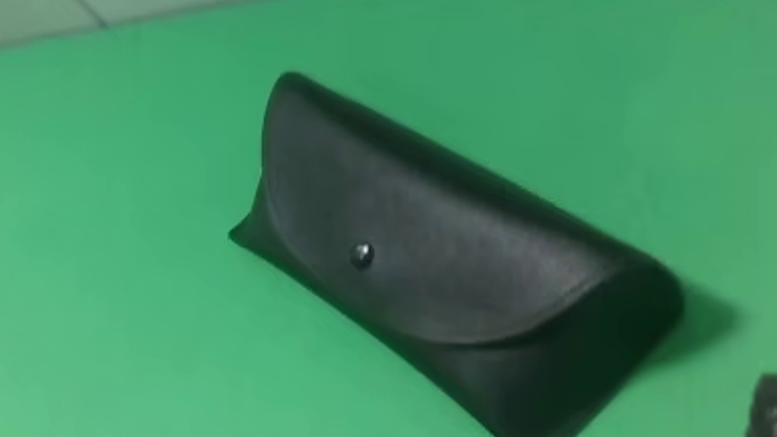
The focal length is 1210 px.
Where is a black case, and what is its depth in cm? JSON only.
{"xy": [526, 311], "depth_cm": 37.1}
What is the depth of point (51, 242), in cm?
56.5
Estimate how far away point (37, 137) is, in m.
0.622
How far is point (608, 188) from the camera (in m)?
0.414
